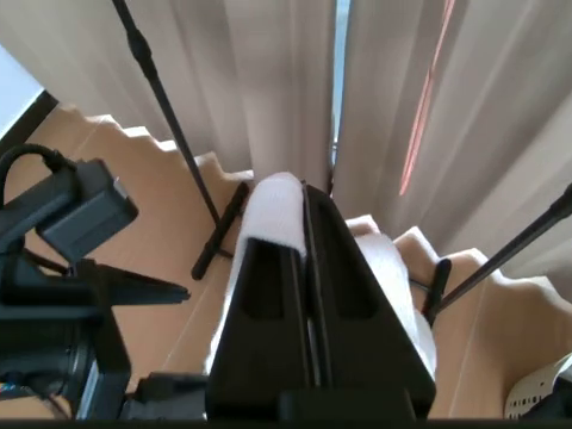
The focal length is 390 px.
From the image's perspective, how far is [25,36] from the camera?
50.13 inches

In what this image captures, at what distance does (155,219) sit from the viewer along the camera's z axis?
1482 millimetres

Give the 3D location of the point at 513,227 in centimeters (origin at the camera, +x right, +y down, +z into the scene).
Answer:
(58.9, 3.2, 103.5)

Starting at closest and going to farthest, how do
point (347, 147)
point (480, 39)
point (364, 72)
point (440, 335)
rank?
point (480, 39) → point (364, 72) → point (347, 147) → point (440, 335)

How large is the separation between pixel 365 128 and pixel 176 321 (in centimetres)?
87.5

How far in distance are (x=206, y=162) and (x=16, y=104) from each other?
861 mm

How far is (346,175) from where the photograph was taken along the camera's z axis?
1066 mm

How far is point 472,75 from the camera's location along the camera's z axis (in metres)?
0.705

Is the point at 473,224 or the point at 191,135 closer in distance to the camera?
the point at 473,224

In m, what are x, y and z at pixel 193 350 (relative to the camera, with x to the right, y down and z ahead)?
(-0.301, 0.442, 1.242)

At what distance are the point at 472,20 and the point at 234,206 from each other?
40.42 inches

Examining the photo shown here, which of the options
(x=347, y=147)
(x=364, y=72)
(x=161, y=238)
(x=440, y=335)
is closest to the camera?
(x=364, y=72)

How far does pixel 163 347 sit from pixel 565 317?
1275 millimetres

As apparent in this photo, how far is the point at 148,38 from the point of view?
999 mm

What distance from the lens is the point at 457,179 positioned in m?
0.971

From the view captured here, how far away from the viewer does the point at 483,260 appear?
1.237m

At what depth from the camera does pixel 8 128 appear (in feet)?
5.161

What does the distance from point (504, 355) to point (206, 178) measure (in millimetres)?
1188

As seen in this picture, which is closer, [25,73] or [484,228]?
[484,228]

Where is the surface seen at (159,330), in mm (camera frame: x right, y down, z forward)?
(-427, 390, 1278)

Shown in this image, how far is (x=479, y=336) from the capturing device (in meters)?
1.224

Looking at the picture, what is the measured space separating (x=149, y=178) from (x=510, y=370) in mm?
1434

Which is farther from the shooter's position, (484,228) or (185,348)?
(185,348)
